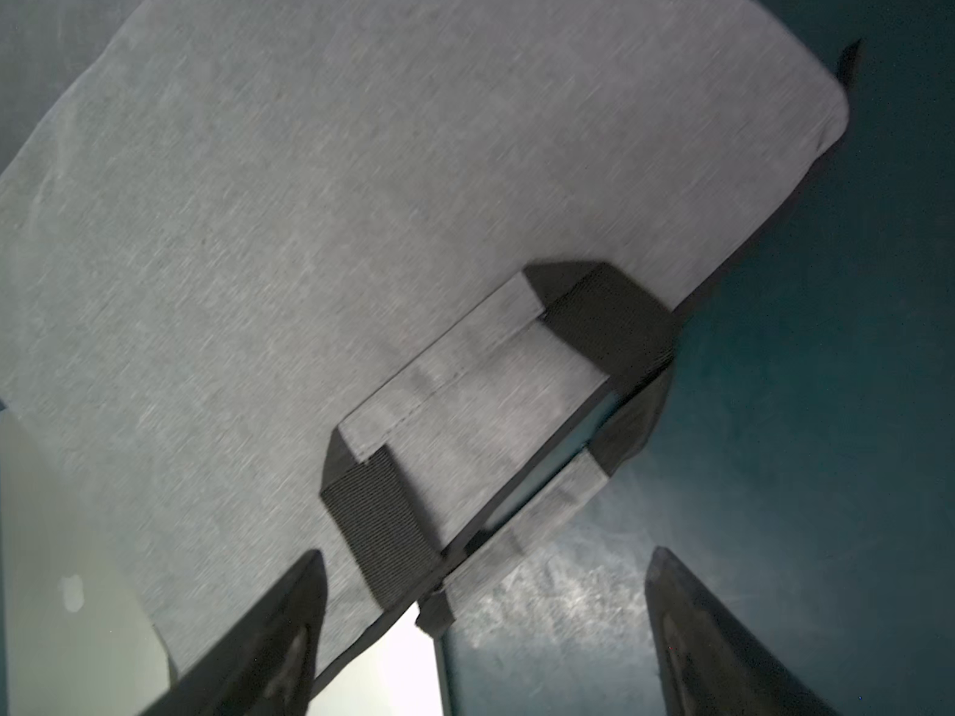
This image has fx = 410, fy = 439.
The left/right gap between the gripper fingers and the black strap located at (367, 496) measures 48 mm to the left.
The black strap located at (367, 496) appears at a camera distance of 183 mm.
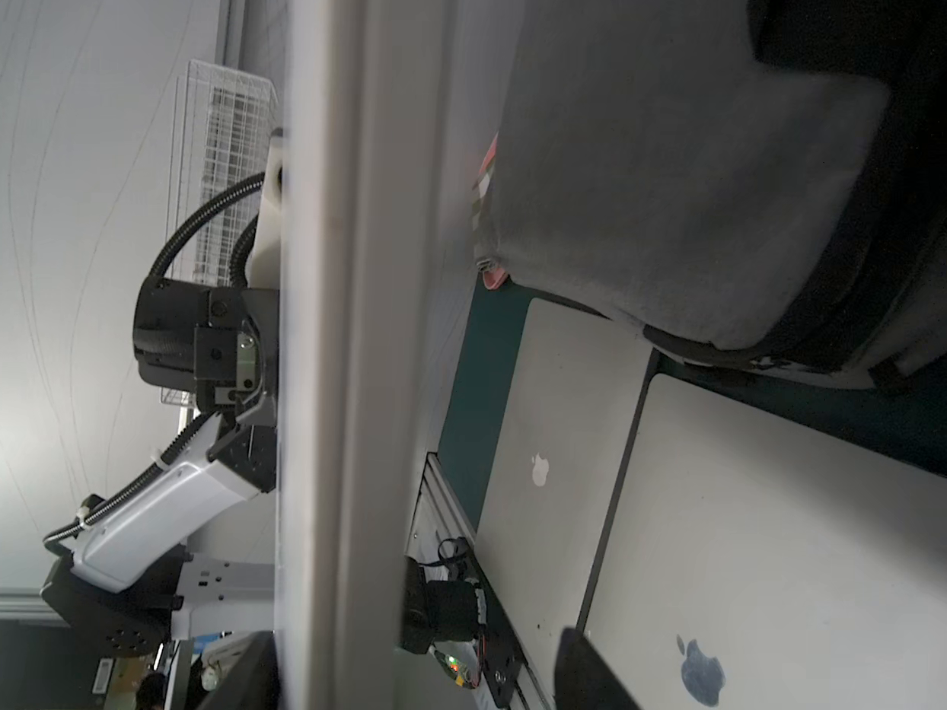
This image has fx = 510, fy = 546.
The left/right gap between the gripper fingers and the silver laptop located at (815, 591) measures 206 mm to the right.
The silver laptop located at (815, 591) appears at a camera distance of 255 mm.
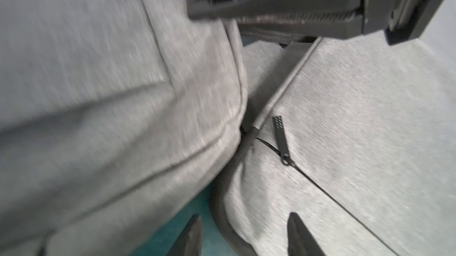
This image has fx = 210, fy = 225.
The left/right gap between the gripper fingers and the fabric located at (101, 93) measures 63 mm to the left.
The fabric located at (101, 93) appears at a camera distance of 90 mm.
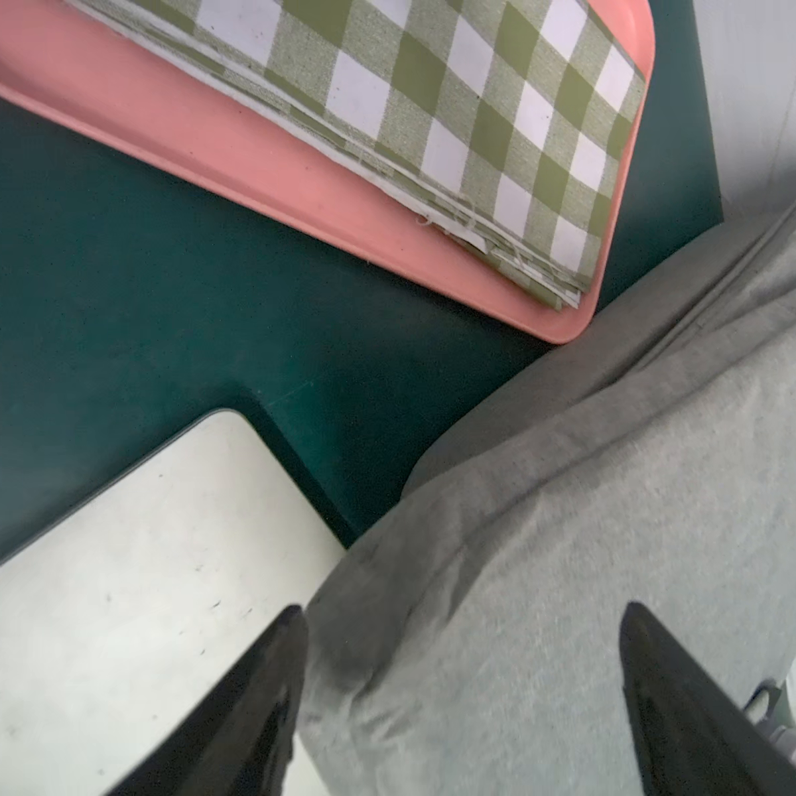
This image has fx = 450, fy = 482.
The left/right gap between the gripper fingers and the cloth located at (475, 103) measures 6 mm to the right.
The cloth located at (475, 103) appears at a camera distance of 223 mm.
